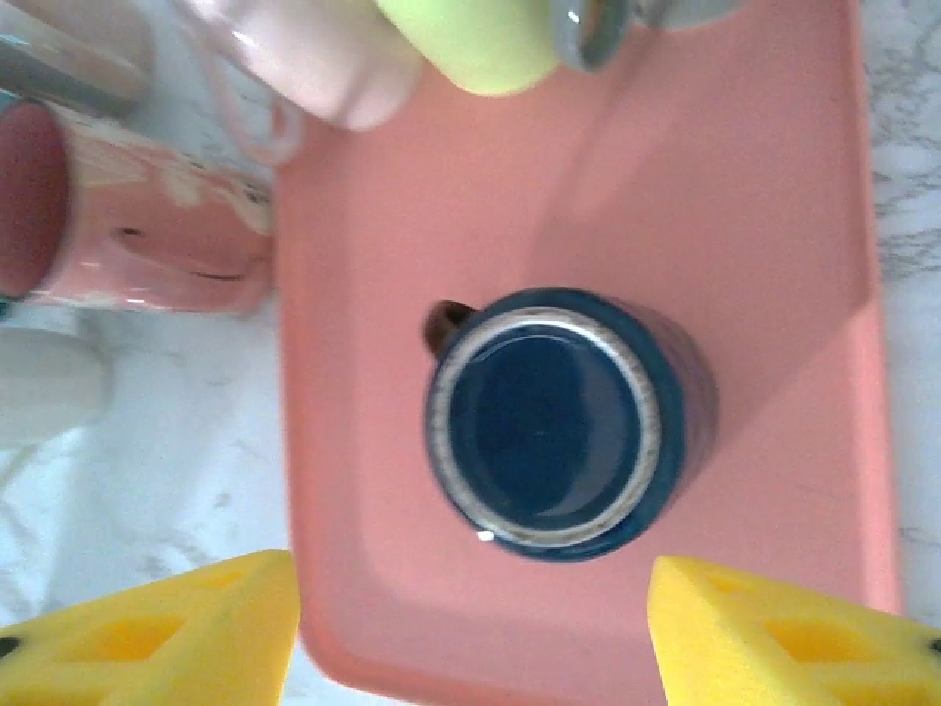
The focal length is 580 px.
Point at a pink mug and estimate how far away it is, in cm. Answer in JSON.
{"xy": [115, 221], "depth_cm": 23.4}
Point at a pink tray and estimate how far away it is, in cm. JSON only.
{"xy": [687, 183], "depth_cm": 23.1}
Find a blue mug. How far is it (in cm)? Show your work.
Position in the image: (574, 403)
Endpoints: (569, 288), (573, 560)
Apparent size = sqrt((573 - 569)**2 + (560 - 288)**2) = 272 px
Real size ~ 7.9 cm
Depth = focal length * real size / apparent size = 580 * 7.9 / 272 = 16.8 cm
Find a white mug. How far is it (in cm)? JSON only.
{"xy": [334, 59], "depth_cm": 24.9}
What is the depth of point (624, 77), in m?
0.242
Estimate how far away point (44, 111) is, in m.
0.237
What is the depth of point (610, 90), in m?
0.245
